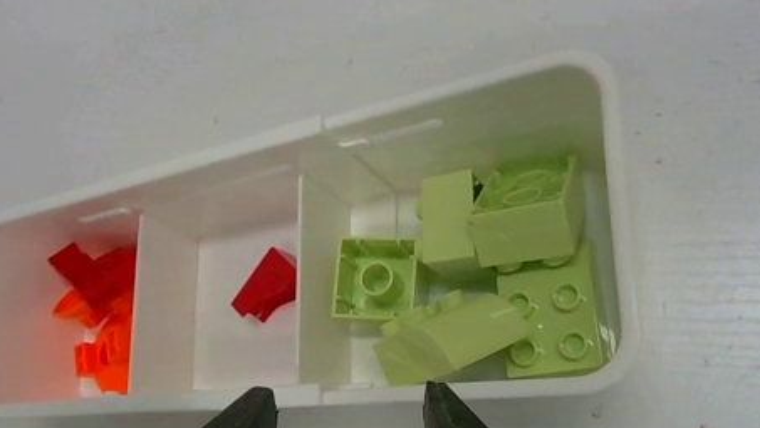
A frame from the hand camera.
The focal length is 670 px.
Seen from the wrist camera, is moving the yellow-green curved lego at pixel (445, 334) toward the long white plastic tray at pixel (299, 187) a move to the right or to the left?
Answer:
left
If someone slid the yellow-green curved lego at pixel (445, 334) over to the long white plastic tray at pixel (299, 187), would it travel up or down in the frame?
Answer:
up
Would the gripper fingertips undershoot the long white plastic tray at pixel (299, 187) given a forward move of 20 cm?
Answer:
nope
